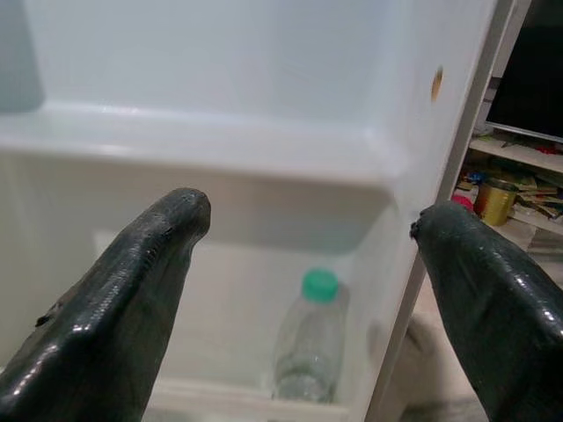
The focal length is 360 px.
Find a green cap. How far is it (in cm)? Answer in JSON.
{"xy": [319, 286], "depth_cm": 29.3}
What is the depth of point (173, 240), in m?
0.078
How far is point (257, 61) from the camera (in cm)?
22.5
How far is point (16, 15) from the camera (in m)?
0.225
